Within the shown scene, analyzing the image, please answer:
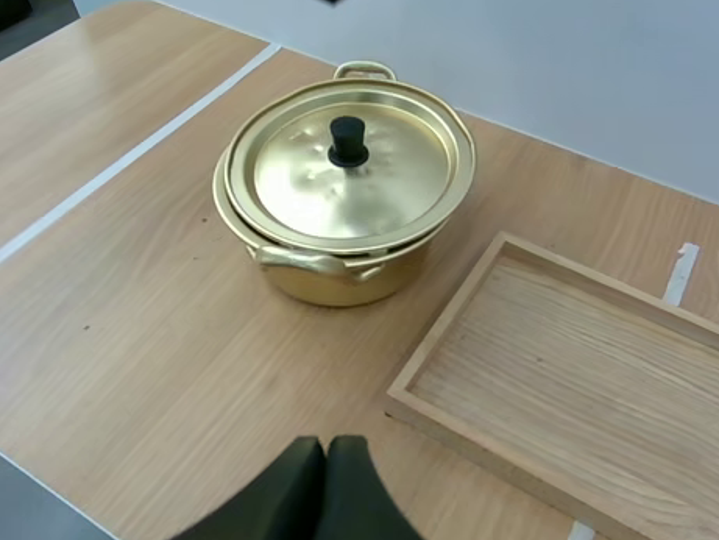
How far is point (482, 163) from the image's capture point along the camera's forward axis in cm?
52.6

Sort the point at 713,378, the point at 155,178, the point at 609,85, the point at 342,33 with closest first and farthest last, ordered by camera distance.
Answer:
1. the point at 713,378
2. the point at 609,85
3. the point at 155,178
4. the point at 342,33

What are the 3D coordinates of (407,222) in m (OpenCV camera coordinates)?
(0.030, -0.029, 0.380)

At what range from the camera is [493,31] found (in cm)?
50.4

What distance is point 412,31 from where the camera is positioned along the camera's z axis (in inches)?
21.63

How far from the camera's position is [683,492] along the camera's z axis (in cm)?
32.6

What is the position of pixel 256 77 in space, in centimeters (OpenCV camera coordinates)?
(-10.1, -19.1, 61.7)

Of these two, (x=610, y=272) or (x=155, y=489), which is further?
(x=610, y=272)

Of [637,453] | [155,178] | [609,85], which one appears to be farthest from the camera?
[155,178]

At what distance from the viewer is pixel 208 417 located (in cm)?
37.5

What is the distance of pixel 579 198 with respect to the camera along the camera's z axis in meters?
0.493

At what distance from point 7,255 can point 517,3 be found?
0.434 m

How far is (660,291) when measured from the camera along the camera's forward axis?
1.408 feet

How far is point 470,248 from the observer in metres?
0.461

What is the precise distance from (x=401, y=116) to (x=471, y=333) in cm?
16.6

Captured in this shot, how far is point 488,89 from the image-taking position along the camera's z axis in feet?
1.783

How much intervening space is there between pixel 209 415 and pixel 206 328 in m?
0.067

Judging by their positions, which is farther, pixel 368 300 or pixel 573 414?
pixel 368 300

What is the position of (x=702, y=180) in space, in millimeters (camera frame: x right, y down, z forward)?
(281, -74, 482)

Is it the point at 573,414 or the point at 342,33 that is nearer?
the point at 573,414

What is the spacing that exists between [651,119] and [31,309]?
48.5cm

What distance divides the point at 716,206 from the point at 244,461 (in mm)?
418

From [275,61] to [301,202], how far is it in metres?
0.298
